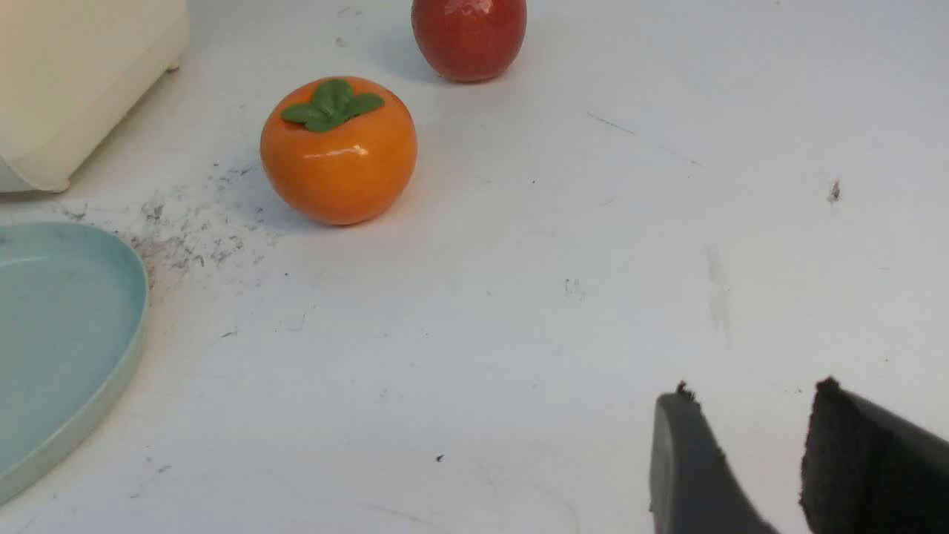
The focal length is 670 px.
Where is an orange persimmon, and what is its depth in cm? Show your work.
Pixel: (337, 136)
Opposite edges: (274, 109), (404, 186)
Apparent size = √((404 − 274)² + (186 − 109)²) = 151 px
Physical size ≈ 8.1 cm
Distance from the camera = focal length × physical size ÷ apparent size = 670 × 8.1 ÷ 151 = 35.9 cm
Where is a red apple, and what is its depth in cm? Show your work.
Pixel: (469, 30)
Opposite edges: (417, 41), (522, 41)
Apparent size = 522 − 417 = 105 px
Physical size ≈ 7.3 cm
Distance from the camera = focal length × physical size ÷ apparent size = 670 × 7.3 ÷ 105 = 46.6 cm
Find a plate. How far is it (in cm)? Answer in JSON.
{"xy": [74, 279], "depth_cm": 35.6}
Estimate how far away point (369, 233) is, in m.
0.369
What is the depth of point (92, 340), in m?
0.322
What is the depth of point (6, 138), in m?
0.371
